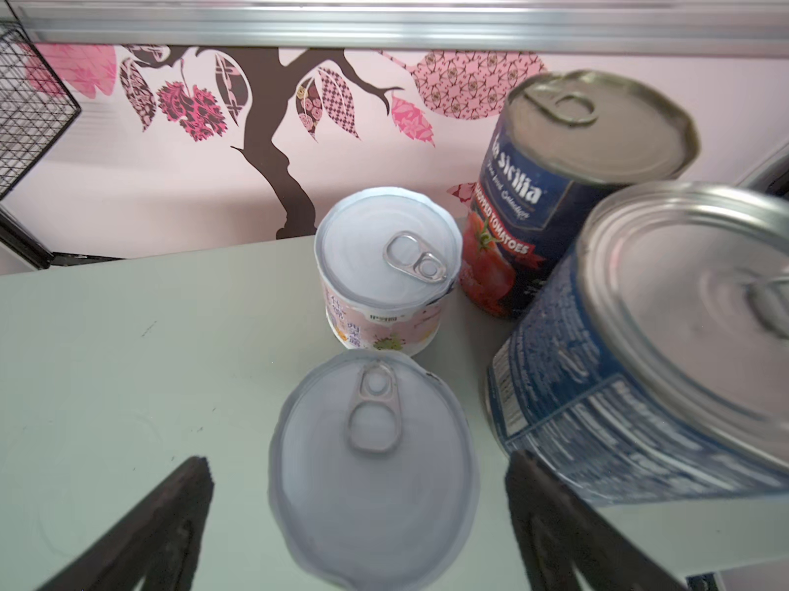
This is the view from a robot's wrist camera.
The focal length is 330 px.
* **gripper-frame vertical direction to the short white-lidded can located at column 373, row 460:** down
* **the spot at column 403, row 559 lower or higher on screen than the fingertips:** lower
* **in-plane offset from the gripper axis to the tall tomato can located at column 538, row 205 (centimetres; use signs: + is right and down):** 7.9, -5.1
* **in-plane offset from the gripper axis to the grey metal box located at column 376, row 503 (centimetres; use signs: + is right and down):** 0.8, 2.6
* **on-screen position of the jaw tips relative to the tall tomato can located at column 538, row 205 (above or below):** below
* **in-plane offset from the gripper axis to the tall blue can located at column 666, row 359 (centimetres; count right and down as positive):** 7.9, -3.3
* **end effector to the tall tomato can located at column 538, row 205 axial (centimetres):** 7.7
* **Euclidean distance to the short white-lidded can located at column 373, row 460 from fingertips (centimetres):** 2.8
